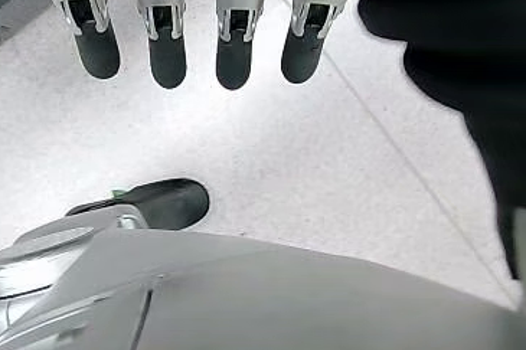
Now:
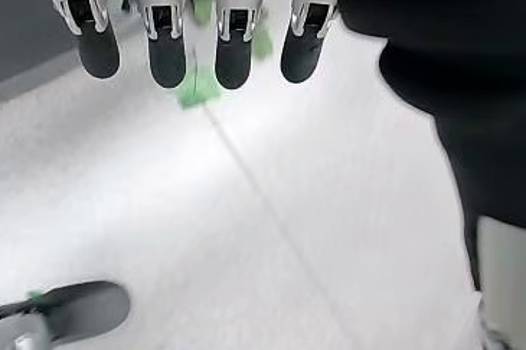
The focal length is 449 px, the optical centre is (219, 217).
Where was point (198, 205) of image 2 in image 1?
[269, 87]
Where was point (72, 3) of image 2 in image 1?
on the gripper
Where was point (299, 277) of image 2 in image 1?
[384, 155]
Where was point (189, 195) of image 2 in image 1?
[259, 77]
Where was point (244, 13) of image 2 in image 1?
on the gripper
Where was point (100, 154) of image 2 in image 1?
hidden
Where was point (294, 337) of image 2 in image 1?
[381, 219]
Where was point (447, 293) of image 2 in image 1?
out of view
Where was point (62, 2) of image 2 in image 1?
on the gripper
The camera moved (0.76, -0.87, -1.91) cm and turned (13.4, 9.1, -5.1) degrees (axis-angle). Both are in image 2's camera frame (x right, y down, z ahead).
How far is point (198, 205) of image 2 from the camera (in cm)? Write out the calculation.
Match in image 1: (269, 87)
Lens distortion: small
Without the rotation = (269, 87) rotated by (-13.4, -9.1, 5.1) degrees = (203, 198)
Disparity in y = 198 - 205 = -7 px, too small to triangulate
Estimated depth ≈ 64.4 cm
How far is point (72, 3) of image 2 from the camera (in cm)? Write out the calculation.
Match in image 1: it moves with the camera, so can't triangulate
Estimated depth ≈ 13.0 cm
